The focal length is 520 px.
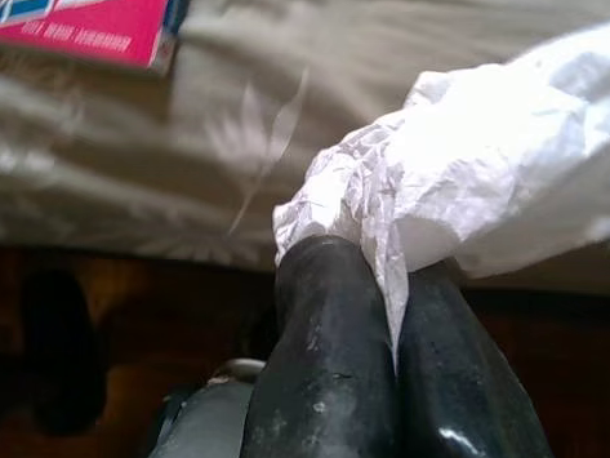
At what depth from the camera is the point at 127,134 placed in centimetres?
25.1

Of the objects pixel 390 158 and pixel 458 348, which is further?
pixel 390 158

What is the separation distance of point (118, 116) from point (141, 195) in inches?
1.57

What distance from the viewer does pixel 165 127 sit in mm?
251

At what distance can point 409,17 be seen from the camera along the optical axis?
0.810 ft

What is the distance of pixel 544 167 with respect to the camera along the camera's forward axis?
3.04 inches

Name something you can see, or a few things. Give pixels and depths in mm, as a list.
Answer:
- crumpled white tissue [550,150]: 77 mm

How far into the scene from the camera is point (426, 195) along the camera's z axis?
2.91 inches

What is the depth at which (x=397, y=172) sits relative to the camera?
0.08 m

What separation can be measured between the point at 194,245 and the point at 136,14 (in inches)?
4.55

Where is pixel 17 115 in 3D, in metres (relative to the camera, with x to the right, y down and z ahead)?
(-0.134, -0.053, 0.251)

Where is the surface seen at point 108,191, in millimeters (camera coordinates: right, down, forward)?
(-97, -18, 265)

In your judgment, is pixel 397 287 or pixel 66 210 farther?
pixel 66 210

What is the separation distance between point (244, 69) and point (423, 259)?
0.631 feet

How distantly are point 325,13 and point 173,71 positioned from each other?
0.252 ft

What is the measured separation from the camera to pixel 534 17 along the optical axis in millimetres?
247

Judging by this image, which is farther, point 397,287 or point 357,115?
point 357,115

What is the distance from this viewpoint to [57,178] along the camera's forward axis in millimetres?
263
